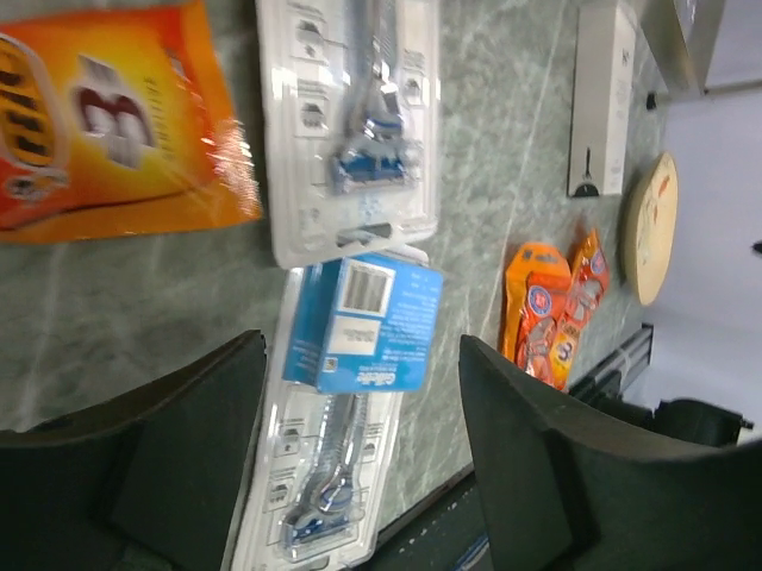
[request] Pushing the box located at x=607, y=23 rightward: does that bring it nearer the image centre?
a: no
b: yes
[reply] a
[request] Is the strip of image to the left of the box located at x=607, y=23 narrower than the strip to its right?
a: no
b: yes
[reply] a
